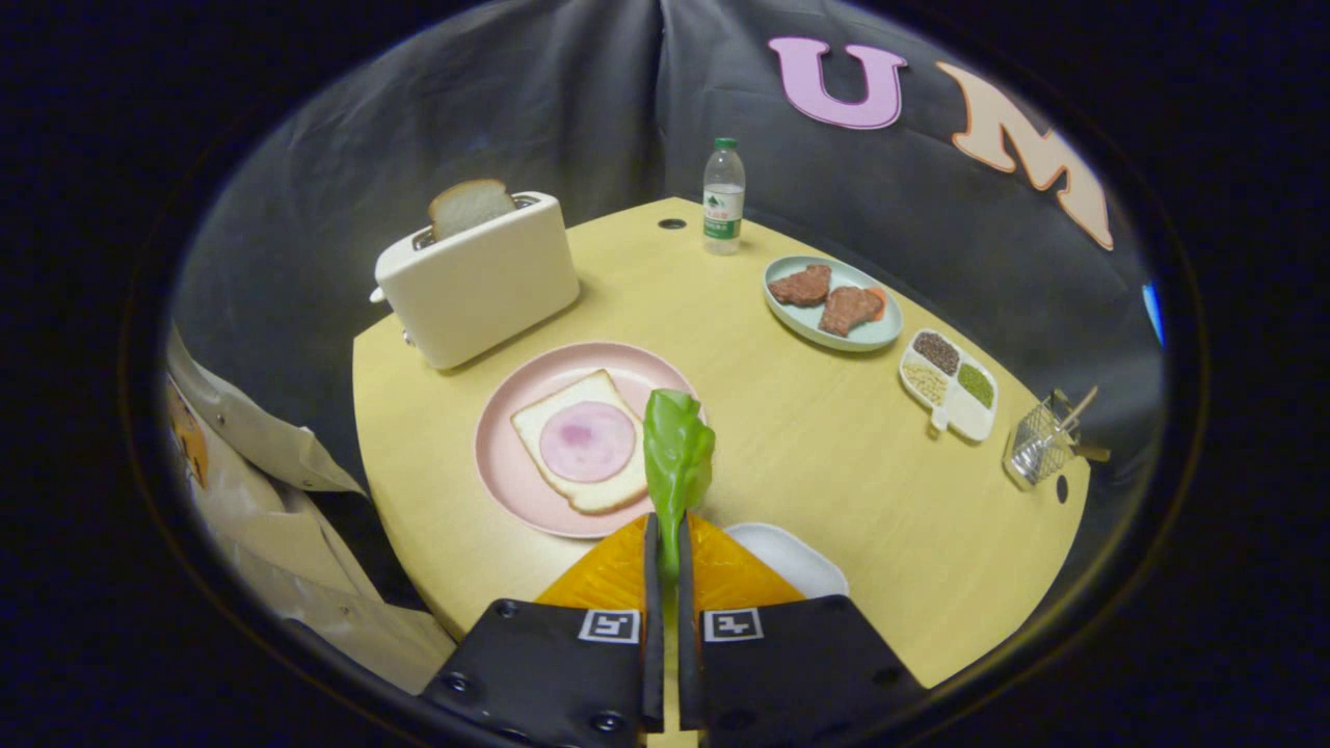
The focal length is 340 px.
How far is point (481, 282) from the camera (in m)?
0.31
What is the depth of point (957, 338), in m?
0.41
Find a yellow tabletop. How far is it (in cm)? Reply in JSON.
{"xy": [810, 457], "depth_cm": 30.7}
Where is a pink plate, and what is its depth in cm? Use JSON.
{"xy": [499, 457], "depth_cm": 27.6}
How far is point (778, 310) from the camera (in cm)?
40.0
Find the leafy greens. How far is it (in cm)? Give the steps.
Position in the image: (675, 457)
Edge pixels: (647, 486), (708, 486)
Apparent size = 708 − 647 = 61 px
Real size ≈ 2.8 cm
Depth = focal length × real size / apparent size = 340 × 2.8 / 61 = 15.6 cm
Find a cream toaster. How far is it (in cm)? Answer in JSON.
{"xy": [480, 282], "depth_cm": 30.5}
